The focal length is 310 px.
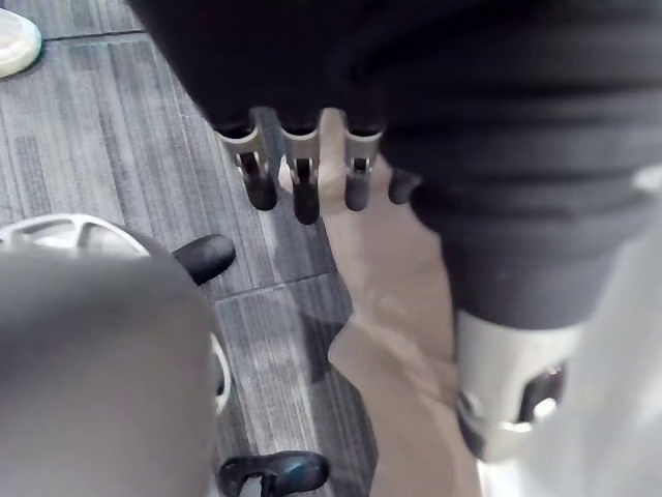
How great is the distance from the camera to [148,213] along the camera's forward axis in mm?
505

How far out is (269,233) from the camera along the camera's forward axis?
57.4cm

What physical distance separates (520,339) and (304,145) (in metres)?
0.11

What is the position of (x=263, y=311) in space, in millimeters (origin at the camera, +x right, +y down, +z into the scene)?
(-143, 99, 576)

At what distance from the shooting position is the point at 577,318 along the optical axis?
64 millimetres

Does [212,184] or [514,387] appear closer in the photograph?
[514,387]

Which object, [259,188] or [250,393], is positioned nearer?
[259,188]

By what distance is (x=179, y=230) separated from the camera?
0.52 metres

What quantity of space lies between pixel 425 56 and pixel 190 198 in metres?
0.55

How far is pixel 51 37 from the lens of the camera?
450 millimetres

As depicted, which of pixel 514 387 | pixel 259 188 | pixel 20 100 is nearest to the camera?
pixel 514 387

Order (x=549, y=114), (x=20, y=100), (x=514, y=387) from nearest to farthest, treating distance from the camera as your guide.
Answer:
(x=549, y=114) → (x=514, y=387) → (x=20, y=100)

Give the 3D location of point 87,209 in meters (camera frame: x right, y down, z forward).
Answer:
(-0.388, -0.073, 0.477)

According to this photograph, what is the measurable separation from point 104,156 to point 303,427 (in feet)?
1.90

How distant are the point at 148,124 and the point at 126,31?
5.58 inches

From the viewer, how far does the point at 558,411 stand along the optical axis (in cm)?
16.0

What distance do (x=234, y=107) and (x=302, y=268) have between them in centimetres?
52.4

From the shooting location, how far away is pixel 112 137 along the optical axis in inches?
19.04

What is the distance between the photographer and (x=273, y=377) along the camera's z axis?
1.926 ft

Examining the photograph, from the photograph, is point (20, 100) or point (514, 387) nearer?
point (514, 387)

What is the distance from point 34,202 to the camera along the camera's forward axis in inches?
17.90

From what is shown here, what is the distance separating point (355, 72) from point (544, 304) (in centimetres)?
5.4

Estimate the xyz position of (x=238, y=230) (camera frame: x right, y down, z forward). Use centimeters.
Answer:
(-18.2, -4.8, 55.5)
